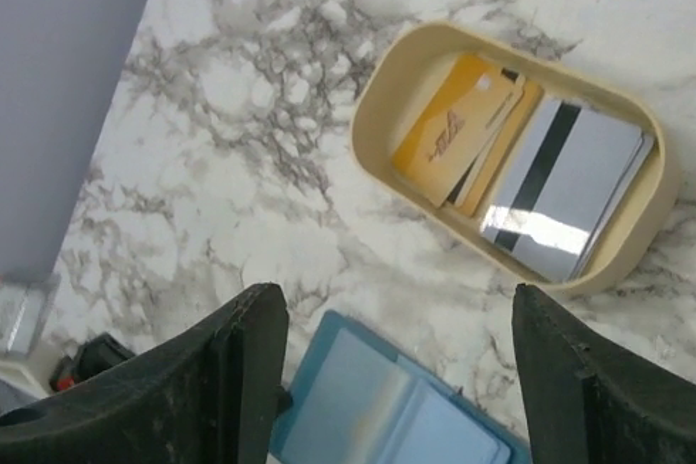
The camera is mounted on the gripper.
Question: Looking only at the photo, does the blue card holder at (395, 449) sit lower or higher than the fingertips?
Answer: lower

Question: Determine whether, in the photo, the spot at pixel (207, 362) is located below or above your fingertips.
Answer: below

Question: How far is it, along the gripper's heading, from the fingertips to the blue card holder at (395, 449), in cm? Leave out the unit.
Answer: 4.8

